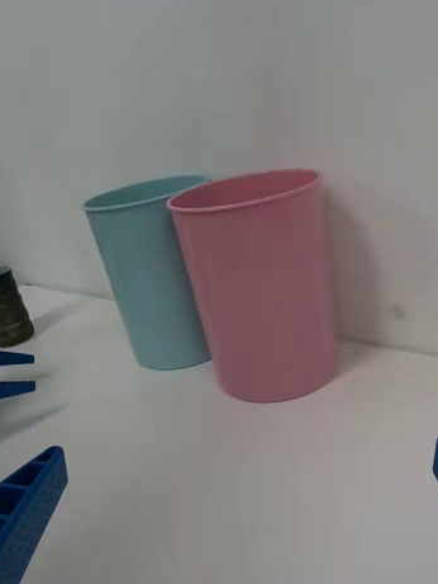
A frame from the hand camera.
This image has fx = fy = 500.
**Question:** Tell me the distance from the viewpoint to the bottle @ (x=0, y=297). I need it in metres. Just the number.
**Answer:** 0.821

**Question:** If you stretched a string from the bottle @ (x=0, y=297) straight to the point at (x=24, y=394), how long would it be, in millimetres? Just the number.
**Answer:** 239

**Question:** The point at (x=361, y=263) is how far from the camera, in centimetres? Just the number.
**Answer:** 57.4

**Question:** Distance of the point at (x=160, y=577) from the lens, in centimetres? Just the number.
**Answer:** 35.8

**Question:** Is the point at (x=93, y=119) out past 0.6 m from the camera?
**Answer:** Yes

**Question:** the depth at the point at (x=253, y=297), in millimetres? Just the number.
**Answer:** 486

